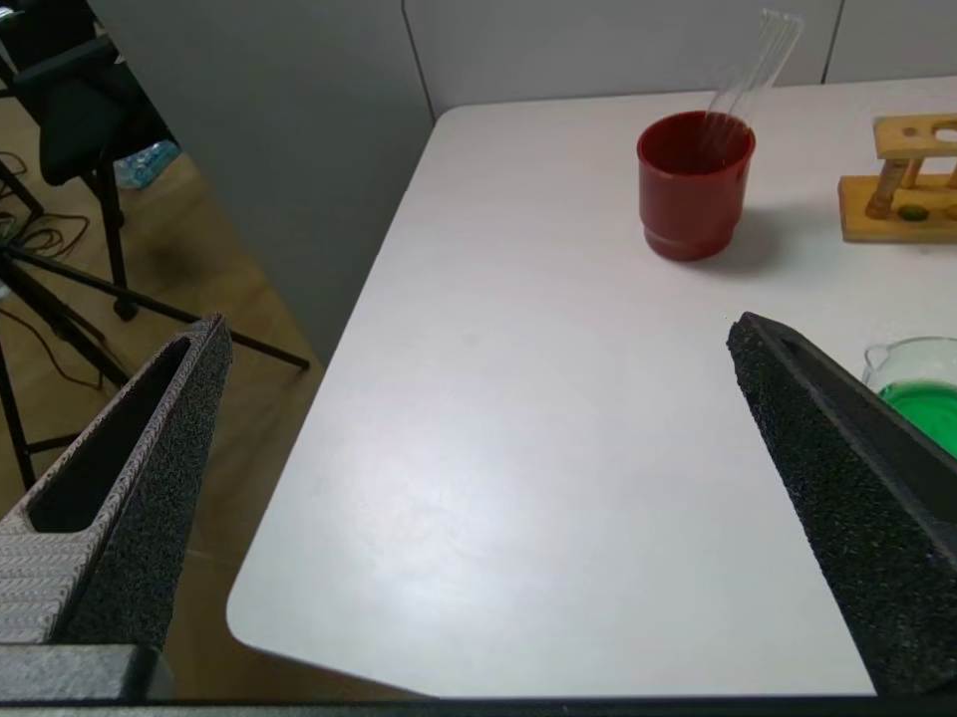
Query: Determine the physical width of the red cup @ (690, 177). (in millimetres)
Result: 77
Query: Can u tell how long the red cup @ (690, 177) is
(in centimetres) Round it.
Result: 11
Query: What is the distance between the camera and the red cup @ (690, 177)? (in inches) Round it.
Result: 18
